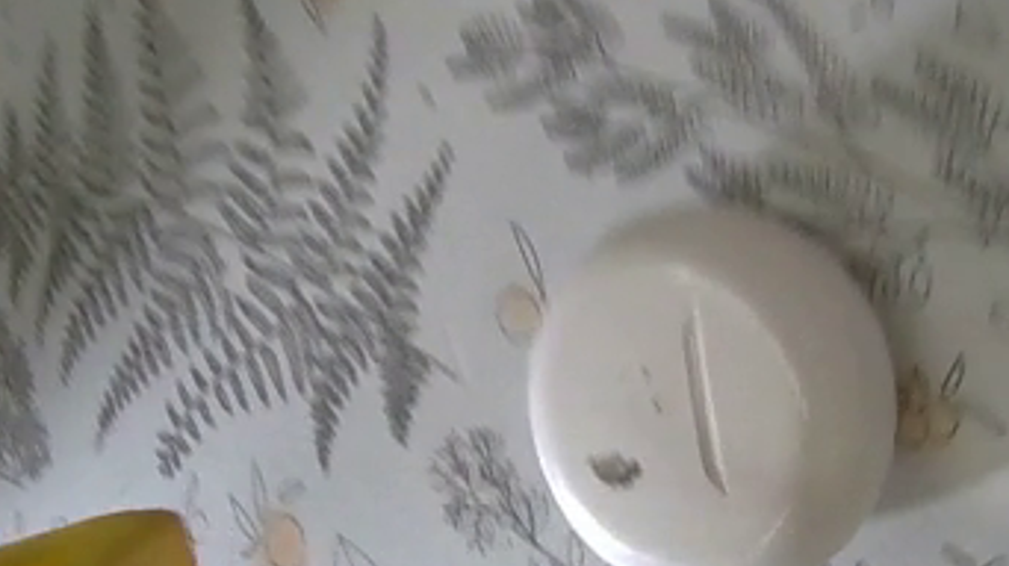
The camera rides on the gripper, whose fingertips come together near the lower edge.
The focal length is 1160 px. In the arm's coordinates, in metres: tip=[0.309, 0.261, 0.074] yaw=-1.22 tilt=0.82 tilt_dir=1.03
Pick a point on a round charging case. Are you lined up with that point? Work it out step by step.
Round charging case: at (712, 399)
Going straight down, the gripper lands at: (880, 480)
Gap right in the picture: about -0.016 m
Gap up in the picture: about 0.010 m
Picture right, in the arm's axes = (cos(yaw), sin(yaw)) = (cos(-1.22), sin(-1.22)) = (0.344, -0.939)
Picture up, in the arm's axes = (-sin(yaw), cos(yaw)) = (0.939, 0.344)
Move = gap right * picture right + gap up * picture up = -0.016 * (0.344, -0.939) + 0.010 * (0.939, 0.344) = (0.004, 0.018) m
Target = tip + move = (0.309, 0.261) + (0.004, 0.018) = (0.313, 0.279) m
Distance to move = sqrt(0.004^2 + 0.018^2) = 0.018 m
Lined up (within 0.02 m)? 0.018 < 0.02, so yes
